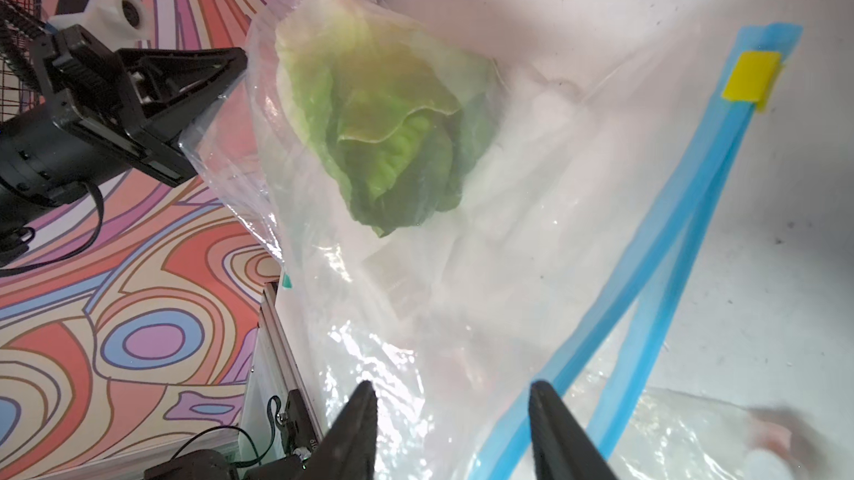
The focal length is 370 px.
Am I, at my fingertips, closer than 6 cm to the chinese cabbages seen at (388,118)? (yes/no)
No
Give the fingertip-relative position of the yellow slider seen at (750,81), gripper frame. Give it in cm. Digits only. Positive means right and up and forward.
[9.6, 6.4, 6.0]
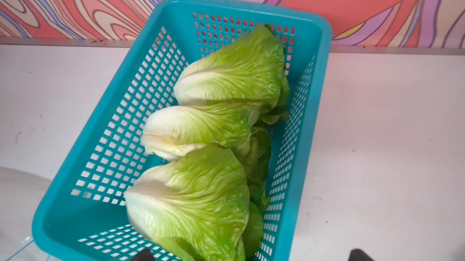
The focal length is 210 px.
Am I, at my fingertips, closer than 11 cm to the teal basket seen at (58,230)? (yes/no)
No
